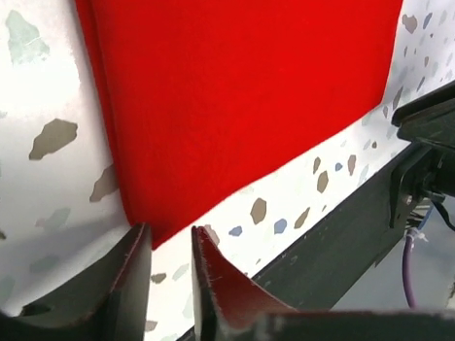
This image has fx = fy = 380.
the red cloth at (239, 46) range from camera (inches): 6
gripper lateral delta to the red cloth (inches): right 1
